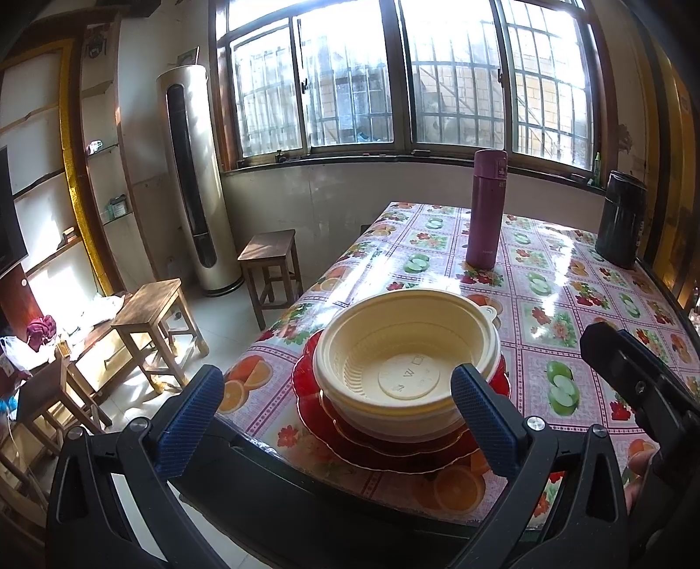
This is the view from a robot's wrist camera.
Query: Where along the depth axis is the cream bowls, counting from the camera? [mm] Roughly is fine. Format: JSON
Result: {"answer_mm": 237}
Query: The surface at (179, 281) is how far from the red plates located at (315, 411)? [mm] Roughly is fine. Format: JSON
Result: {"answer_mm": 1231}
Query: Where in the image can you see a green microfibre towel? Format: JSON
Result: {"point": null}
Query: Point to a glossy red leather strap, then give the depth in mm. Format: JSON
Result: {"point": null, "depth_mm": null}
